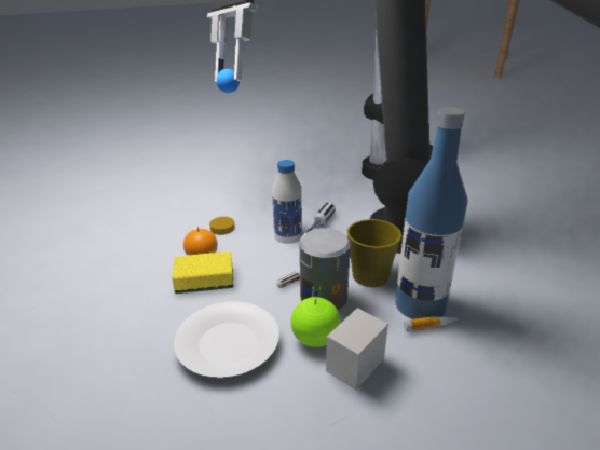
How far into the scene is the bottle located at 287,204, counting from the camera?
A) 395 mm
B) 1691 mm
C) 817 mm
C
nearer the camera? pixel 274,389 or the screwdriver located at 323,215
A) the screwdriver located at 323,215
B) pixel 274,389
B
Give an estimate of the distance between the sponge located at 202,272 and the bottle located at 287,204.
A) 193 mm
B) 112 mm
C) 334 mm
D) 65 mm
A
